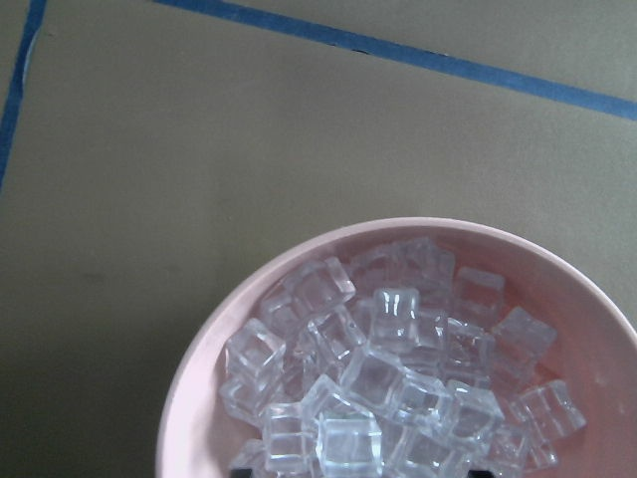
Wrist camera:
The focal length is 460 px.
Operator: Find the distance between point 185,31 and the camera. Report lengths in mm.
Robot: Depth: 272 millimetres.
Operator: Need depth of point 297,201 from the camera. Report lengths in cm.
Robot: It's 27.5 centimetres away.
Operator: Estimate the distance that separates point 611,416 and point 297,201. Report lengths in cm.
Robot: Estimated: 18.9 centimetres.
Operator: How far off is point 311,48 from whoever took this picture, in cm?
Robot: 27.2 centimetres, roughly.
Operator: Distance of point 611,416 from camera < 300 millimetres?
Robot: Yes.
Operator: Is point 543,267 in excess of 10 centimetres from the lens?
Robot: Yes.
